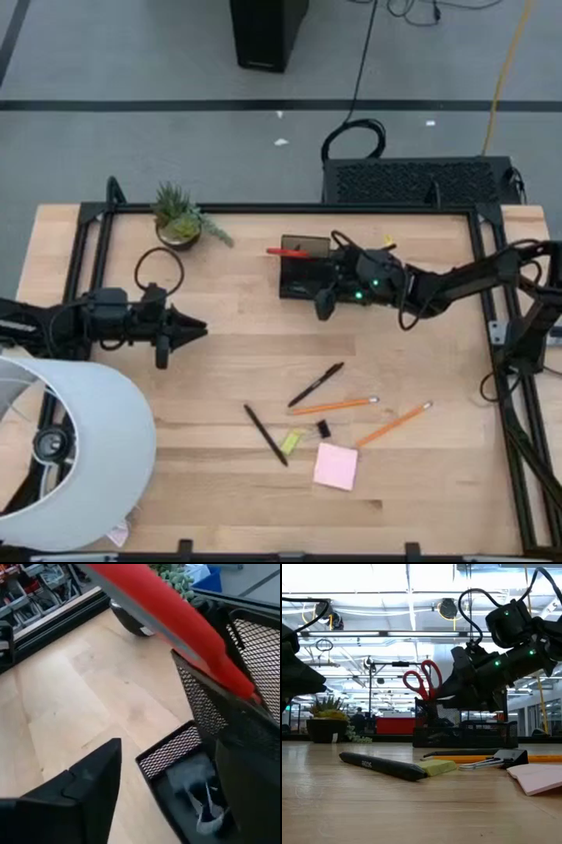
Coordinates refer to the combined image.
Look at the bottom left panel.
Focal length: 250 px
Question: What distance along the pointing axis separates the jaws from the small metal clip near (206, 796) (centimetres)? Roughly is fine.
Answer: 4 centimetres

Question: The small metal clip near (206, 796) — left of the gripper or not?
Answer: no

